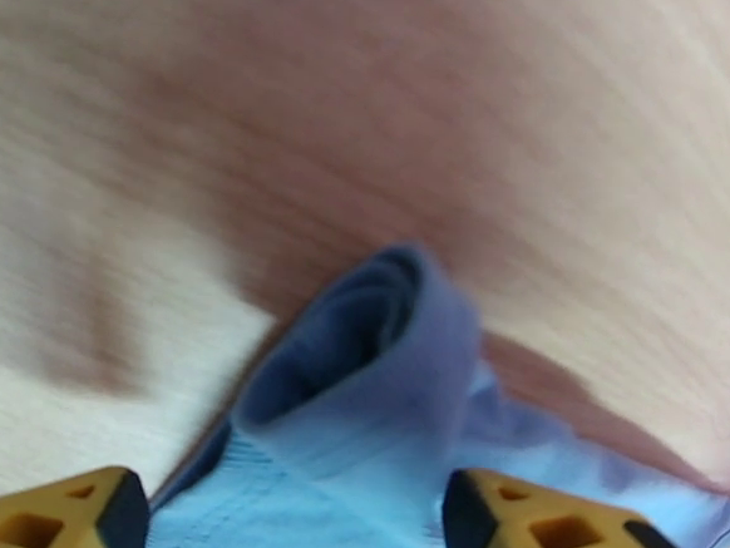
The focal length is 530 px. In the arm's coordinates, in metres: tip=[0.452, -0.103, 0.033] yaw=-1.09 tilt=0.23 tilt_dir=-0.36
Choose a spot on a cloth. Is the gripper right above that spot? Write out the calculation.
Cloth: at (306, 503)
Going straight down, the gripper lands at: (281, 423)
Offset right in the image ≈ 0.005 m
Offset up in the image ≈ -0.024 m
Image right, in the arm's axes = (cos(yaw), sin(yaw)) = (cos(-1.09), sin(-1.09)) = (0.462, -0.887)
Image up, in the arm's axes = (-sin(yaw), cos(yaw)) = (0.887, 0.462)
Move = offset right * image right + offset up * image up = 0.005 * (0.462, -0.887) + (-0.024) * (0.887, 0.462) = (-0.019, -0.016) m
Goal = tip + move = (0.452, -0.103) + (-0.019, -0.016) = (0.433, -0.119) m
Length of the move = sqrt((-0.019)^2 + (-0.016)^2) = 0.025 m
Lined up (within 0.02 m)? 0.025 >= 0.02, so no
